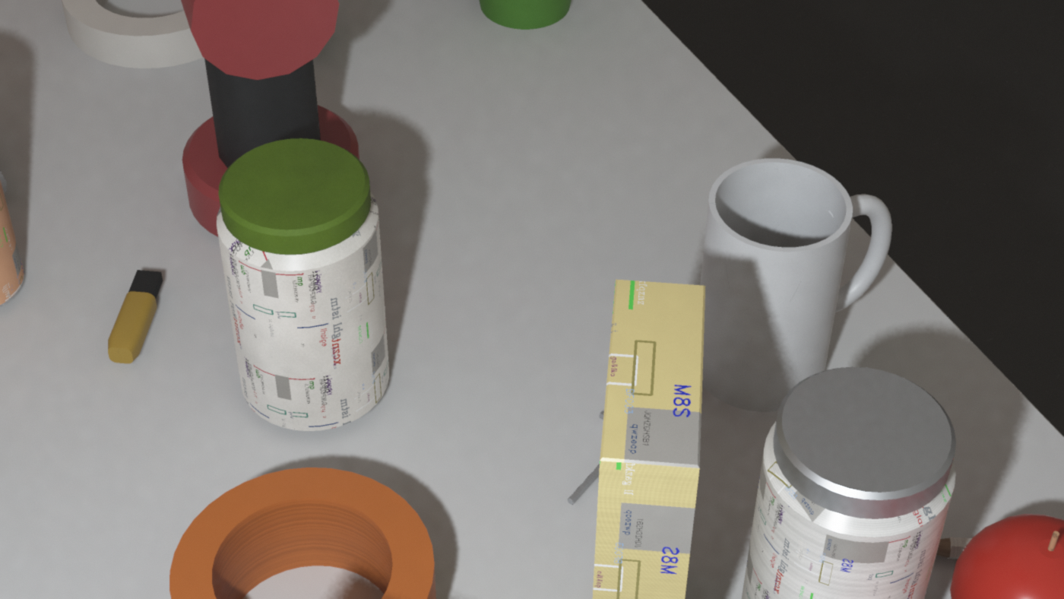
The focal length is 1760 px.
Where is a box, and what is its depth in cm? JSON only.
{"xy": [650, 442], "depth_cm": 62.0}
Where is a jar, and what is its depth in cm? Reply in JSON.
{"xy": [304, 283], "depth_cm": 78.8}
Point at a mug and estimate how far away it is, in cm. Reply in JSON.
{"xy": [778, 286], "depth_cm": 81.7}
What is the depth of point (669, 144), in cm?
102.8
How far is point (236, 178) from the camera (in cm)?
79.7
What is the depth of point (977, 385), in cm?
89.0
